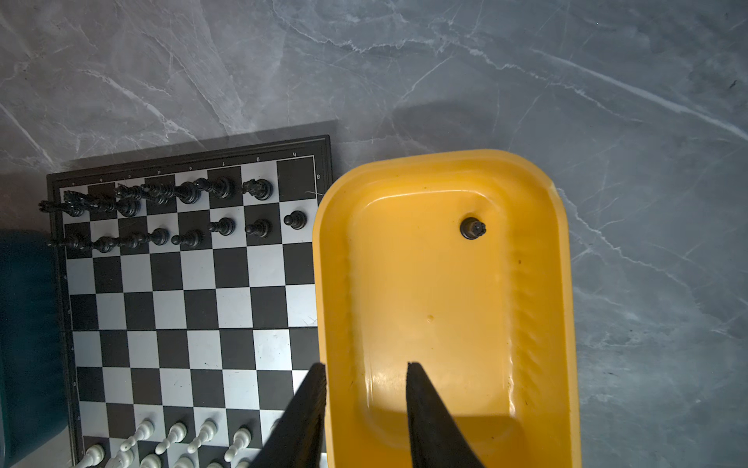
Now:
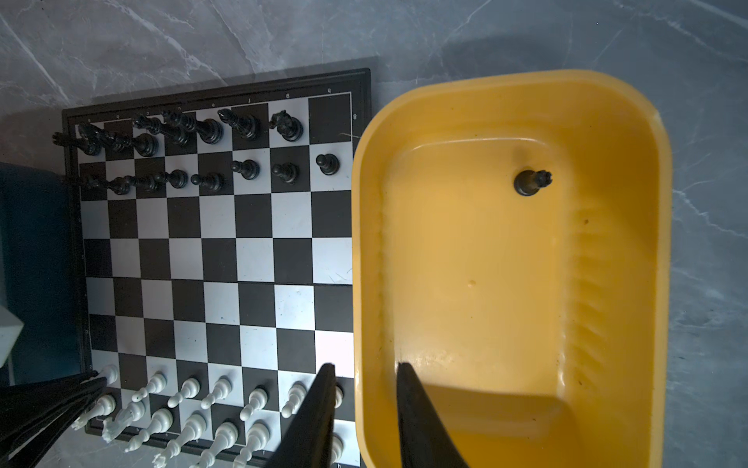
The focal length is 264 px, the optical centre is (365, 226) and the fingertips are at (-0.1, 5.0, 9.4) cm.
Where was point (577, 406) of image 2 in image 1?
[526, 423]
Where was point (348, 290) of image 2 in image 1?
[316, 331]
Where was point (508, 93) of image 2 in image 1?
[441, 165]
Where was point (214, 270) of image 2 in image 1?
[197, 319]
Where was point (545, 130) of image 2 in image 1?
[482, 185]
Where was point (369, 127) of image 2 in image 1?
[325, 197]
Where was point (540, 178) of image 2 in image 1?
[478, 227]
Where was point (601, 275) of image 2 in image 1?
[531, 308]
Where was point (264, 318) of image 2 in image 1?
[245, 361]
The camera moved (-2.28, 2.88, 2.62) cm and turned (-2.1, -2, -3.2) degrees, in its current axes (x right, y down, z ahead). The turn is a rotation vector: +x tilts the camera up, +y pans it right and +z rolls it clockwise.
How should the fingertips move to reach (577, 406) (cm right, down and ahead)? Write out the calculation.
In image 1: (526, 423)
Lens distortion: small
With the camera's turn undone = (526, 423) rotated by (2.1, 2, 3.2) degrees = (523, 421)
Parallax in x = 523 − 577 = -54 px
Pixels from centre = 523 − 365 = 158 px
Depth = (focal length × move right − pixels from centre × move ahead) / parallax = (264 × (-2.28) − 158 × 2.62) / (-54) = (-601.92 − 413.96) / (-54) = -1015.88 / (-54) = 18.8 cm
Right of the camera ≈ 15.2 cm
Down from the camera ≈ 12.0 cm
Offset = (right, down, depth) − fingertips = (15.2, 12.0, 18.8) − (-0.1, 5.0, 9.4) = (15.3, 7.0, 9.4) cm
Would closing now pinch that exact spot? no
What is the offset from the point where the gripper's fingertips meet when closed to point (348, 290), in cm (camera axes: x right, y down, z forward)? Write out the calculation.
In image 1: (316, 331)
Lens distortion: small, but non-square pixels can throw off triangulation
Estimated depth ≈ 21.3 cm
Right of the camera ≈ -1.4 cm
Down from the camera ≈ 4.8 cm
Offset = (right, down, depth) − fingertips = (-1.4, 4.8, 21.3) − (-0.1, 5.0, 9.4) = (-1.3, -0.2, 11.9) cm
Would closing now pinch that exact spot? no
